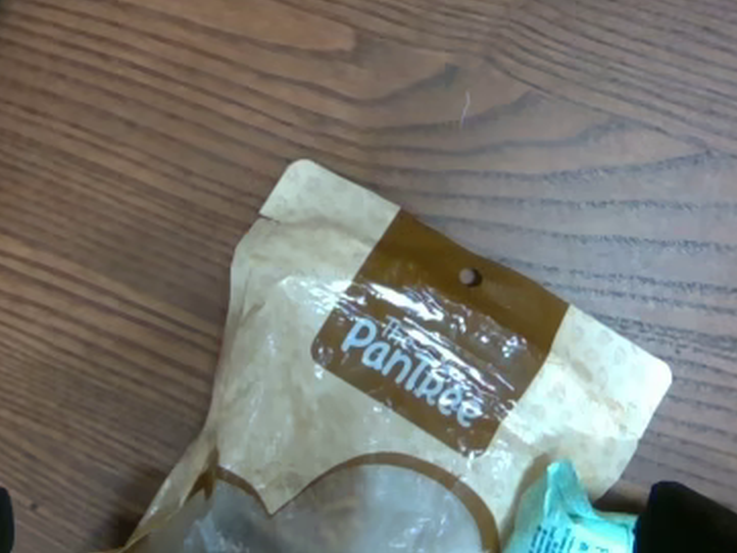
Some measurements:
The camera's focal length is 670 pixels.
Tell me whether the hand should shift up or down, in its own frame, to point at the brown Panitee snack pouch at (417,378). Go down.
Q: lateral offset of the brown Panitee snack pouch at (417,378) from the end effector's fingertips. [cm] Just about 3.5 cm right.
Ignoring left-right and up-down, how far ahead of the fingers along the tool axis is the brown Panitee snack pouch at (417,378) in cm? 11.6 cm.
